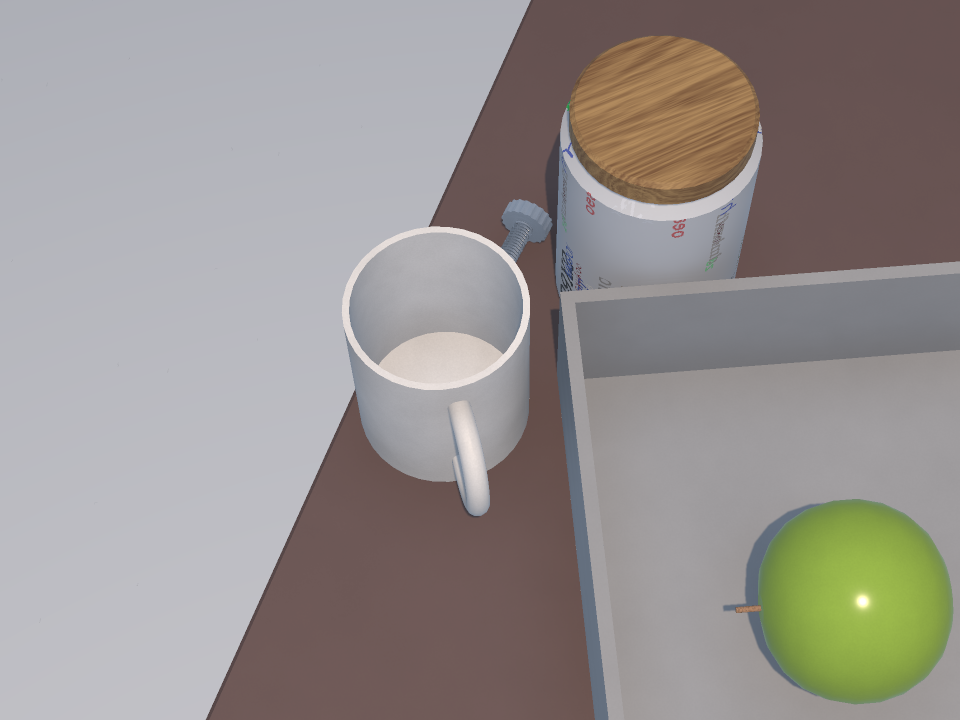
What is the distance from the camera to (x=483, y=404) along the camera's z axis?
2.362ft

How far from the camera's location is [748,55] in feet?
2.914

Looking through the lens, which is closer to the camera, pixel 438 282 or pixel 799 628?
pixel 799 628

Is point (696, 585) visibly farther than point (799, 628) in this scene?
Yes

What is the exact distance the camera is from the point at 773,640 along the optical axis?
0.688 metres

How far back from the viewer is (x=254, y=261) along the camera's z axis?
1.568 m

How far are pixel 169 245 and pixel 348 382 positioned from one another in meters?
0.224

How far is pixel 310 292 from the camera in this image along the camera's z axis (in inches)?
61.08

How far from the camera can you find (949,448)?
77.7 centimetres

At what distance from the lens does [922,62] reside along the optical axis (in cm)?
88.4

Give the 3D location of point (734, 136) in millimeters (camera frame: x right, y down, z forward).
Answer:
(104, -91, 695)

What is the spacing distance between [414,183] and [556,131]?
74.6cm

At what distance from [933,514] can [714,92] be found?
0.707 feet

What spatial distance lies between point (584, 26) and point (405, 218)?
700 mm

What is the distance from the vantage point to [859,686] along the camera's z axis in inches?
26.42

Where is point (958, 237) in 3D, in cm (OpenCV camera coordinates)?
(23.4, -6.0, 83.3)
